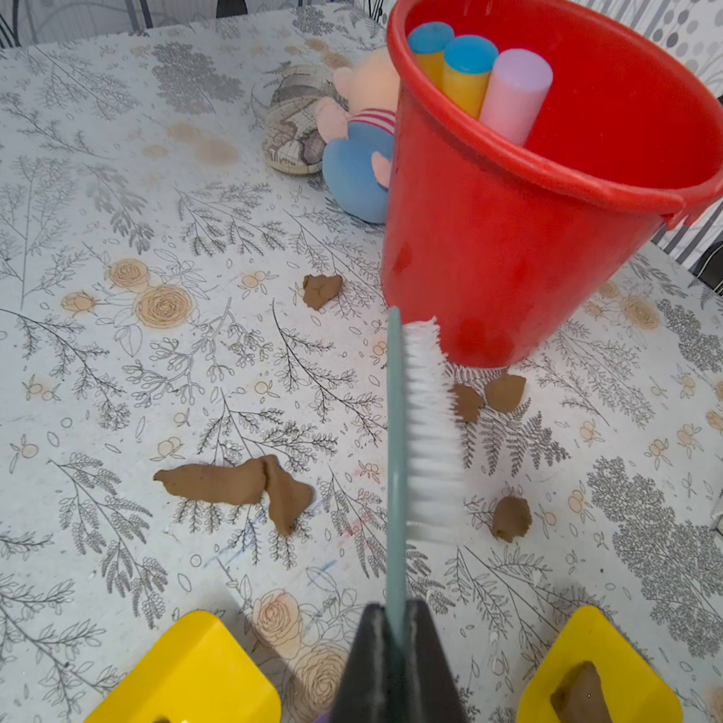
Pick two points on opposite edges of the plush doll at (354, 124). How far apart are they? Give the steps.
True span ~ 12.9 cm
Edge pixels: (347, 212), (360, 66)
Span in the image = sqrt((360 - 347)**2 + (212 - 66)**2) = 147 px
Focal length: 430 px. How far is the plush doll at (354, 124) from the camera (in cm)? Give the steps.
Depth = focal length * true span / span in the image = 430 * 12.9 / 147 = 37.7 cm
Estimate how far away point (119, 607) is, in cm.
22.8
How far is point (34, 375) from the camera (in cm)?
27.6
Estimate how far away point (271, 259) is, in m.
0.36
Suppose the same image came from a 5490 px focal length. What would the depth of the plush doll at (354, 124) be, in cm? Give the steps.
Depth = focal length * true span / span in the image = 5490 * 12.9 / 147 = 481.8 cm
